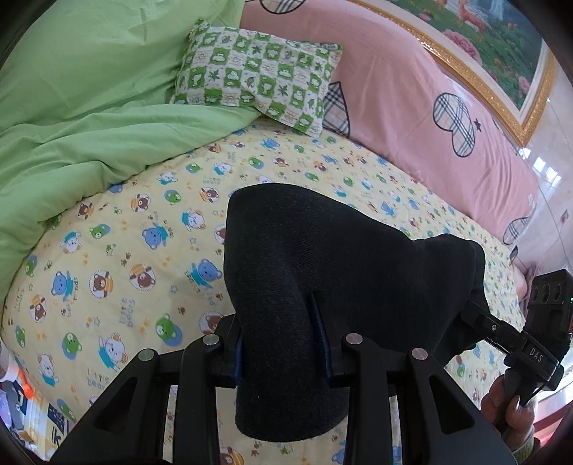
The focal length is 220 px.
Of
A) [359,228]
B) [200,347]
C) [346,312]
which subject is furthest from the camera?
[359,228]

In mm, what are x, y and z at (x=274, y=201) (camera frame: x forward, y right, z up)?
(142, -5, 24)

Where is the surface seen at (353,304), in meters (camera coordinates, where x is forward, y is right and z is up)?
(0.124, 0.043, -0.040)

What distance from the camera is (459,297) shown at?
0.15 m

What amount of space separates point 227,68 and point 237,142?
16.9 centimetres

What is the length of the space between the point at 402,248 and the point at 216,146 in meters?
0.37

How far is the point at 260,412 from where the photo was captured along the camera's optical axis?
7.0 cm

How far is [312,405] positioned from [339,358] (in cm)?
2.8

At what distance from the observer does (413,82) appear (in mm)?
373

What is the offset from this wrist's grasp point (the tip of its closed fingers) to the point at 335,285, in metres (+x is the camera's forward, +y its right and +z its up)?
(-0.006, 0.031, 0.008)

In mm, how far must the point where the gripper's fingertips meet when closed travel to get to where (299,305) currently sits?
33

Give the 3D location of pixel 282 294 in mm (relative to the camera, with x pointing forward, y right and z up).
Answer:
(98, 0, -25)

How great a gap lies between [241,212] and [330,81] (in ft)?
1.68

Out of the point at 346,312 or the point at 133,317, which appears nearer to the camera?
the point at 346,312

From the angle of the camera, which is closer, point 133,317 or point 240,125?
point 133,317

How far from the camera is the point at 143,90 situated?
312mm

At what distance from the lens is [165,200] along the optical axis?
270mm

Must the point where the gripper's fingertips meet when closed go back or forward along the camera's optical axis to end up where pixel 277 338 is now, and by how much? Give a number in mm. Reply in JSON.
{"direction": "back", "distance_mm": 47}

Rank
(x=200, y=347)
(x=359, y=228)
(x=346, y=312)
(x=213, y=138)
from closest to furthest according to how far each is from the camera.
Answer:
(x=200, y=347)
(x=346, y=312)
(x=359, y=228)
(x=213, y=138)

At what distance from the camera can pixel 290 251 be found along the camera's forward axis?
122 millimetres

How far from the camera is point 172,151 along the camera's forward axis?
1.032 feet

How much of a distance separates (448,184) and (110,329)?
2.668ft

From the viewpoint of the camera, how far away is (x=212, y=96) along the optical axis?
36.2 cm

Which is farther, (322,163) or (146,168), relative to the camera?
(322,163)

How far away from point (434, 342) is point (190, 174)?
0.38 m

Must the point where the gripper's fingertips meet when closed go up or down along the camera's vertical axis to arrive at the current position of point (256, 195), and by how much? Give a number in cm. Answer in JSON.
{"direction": "up", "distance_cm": 6.5}

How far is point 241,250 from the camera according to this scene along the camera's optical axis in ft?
0.38
